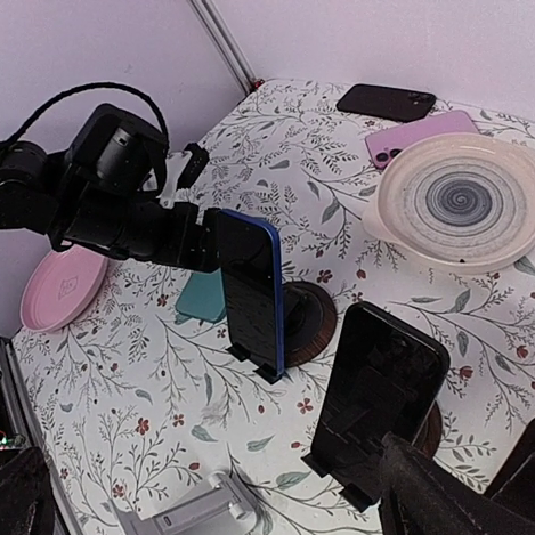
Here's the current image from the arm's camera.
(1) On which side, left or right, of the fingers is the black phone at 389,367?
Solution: right
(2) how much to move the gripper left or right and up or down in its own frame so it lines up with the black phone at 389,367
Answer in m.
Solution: Move the gripper 0.10 metres to the right and 0.05 metres down.
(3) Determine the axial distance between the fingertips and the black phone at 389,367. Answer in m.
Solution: 0.09 metres more.
